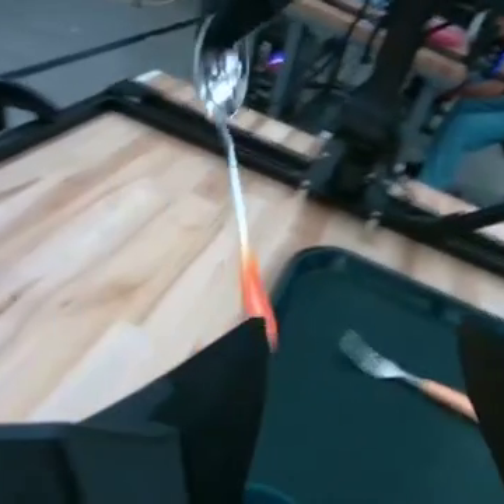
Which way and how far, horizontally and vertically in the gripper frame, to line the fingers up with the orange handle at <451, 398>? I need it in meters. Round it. Right: 0.12 meters; down: 0.22 meters.
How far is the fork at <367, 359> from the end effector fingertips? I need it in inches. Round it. Roughly 14 inches.
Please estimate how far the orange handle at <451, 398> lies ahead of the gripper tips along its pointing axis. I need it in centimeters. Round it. Roughly 27 centimeters.
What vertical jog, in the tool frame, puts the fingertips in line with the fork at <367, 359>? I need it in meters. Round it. Down: 0.20 meters.
